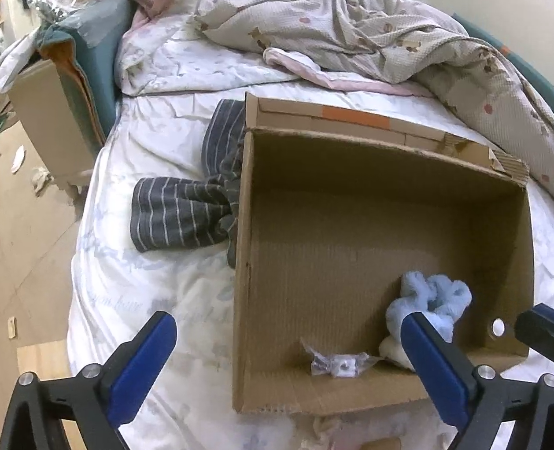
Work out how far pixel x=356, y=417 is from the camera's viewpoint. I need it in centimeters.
About 20.7 cm.
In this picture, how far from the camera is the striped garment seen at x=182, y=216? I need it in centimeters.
About 28.4 cm.
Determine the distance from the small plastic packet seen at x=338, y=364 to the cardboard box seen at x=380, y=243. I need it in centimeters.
They're about 13.3 cm apart.
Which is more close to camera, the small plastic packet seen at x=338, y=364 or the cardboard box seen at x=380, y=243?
The small plastic packet.
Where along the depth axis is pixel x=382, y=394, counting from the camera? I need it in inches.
That's 6.3 in.
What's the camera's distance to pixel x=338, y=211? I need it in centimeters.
27.5 cm from the camera.
